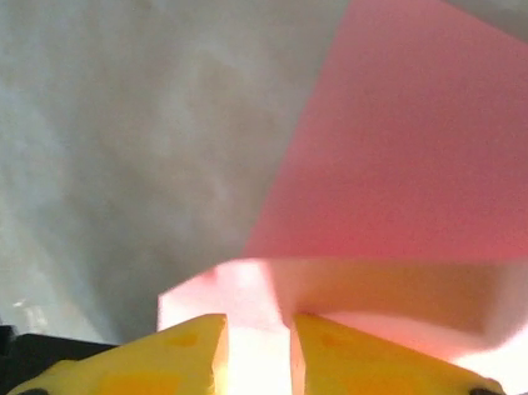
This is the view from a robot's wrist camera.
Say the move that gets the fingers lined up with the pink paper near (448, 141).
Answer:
The move is 3.4 cm to the right and 3.6 cm up.
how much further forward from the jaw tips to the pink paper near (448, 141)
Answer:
I'd say 1.2 cm.
